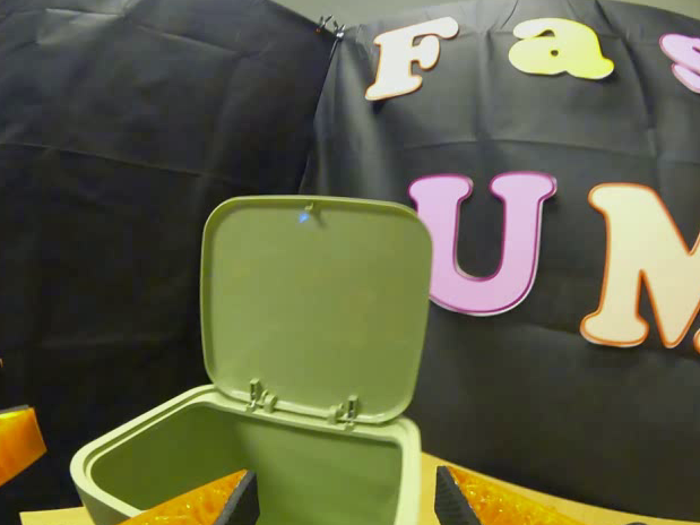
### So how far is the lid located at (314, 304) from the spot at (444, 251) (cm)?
47.3 cm

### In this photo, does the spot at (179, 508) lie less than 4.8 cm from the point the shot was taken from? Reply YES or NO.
NO

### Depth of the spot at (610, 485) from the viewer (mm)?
401 mm

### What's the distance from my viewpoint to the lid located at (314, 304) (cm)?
29.6 cm

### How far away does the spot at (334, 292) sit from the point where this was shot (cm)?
29.1 cm

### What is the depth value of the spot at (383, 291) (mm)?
282 mm

